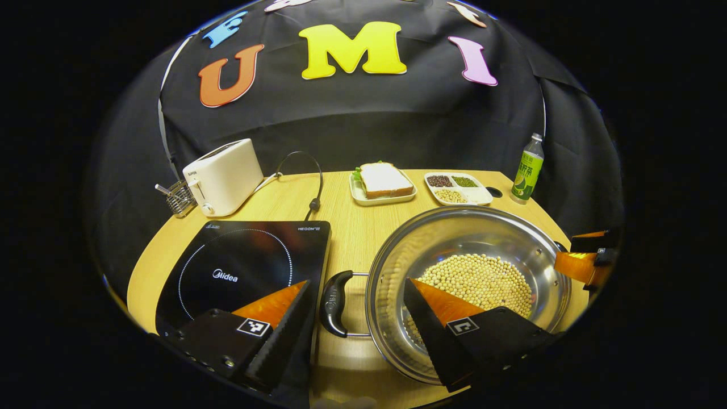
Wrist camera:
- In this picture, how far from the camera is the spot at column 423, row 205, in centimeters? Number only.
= 35.5
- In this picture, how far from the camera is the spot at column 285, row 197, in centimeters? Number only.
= 42.7
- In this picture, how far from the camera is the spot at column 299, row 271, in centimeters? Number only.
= 18.4
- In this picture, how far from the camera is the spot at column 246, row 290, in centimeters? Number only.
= 15.3
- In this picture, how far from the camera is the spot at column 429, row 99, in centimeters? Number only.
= 47.3
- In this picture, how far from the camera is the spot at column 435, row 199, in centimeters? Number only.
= 37.0
